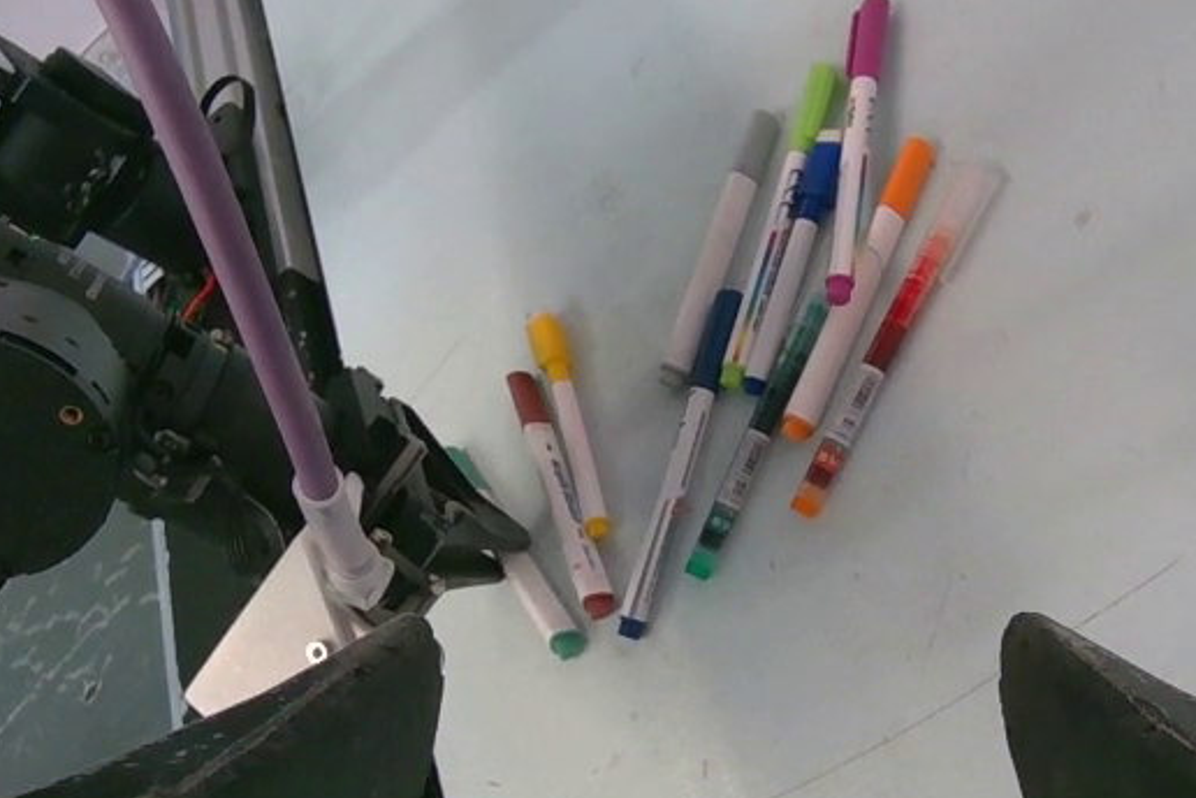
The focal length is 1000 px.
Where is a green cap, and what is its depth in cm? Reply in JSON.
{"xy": [819, 93], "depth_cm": 39.9}
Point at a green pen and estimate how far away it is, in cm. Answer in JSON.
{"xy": [791, 360], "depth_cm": 37.3}
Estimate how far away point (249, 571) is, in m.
0.309
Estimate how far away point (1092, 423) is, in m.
0.322
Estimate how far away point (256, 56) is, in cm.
64.5
